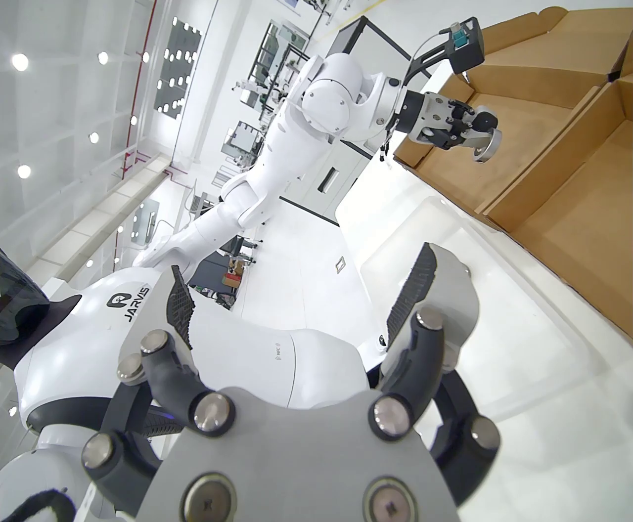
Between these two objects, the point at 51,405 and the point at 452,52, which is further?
the point at 51,405

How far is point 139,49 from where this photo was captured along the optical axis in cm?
468.5

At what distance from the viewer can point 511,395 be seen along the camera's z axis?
27.4 cm

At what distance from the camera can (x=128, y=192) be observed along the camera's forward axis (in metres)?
5.408

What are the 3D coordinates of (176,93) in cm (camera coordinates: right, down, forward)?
(-288.8, -369.9, 534.5)

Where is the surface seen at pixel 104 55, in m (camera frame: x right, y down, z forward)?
(-3.513, -3.546, 3.926)

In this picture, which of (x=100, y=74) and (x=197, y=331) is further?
(x=100, y=74)

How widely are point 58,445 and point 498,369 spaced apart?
1.914 feet

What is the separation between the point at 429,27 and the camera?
2045 millimetres

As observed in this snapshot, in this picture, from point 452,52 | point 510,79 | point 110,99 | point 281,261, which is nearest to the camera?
point 452,52

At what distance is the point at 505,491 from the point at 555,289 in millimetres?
248

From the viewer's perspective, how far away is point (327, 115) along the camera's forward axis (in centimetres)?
34.5

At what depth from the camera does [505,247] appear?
342 mm

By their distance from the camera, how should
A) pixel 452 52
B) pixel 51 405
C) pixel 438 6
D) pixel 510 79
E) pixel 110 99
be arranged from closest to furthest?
1. pixel 452 52
2. pixel 51 405
3. pixel 510 79
4. pixel 438 6
5. pixel 110 99

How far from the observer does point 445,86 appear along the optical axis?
0.496m

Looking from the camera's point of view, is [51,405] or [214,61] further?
[214,61]

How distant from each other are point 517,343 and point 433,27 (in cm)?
289.6

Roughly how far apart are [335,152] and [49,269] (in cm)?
554.8

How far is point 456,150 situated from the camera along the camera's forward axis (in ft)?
1.607

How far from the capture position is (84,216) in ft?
15.820

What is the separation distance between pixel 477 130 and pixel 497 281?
227 millimetres

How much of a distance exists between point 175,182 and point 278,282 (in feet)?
14.166

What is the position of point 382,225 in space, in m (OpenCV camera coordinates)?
(0.219, -0.077, 0.655)
